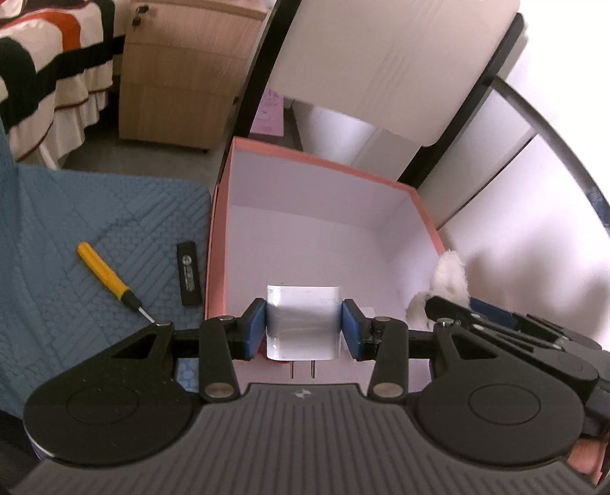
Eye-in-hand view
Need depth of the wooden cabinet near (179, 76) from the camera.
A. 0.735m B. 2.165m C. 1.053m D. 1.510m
A

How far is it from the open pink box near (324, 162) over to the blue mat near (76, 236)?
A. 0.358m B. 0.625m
A

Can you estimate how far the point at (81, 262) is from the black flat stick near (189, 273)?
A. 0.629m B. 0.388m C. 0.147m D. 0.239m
C

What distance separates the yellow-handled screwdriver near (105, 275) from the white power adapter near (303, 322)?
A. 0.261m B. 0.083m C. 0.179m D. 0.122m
A

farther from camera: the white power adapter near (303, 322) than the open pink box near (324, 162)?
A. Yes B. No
B

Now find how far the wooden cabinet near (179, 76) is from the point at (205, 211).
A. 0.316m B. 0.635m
B

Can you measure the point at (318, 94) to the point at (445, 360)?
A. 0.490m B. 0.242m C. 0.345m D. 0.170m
C

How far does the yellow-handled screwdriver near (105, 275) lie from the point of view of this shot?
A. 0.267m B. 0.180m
A

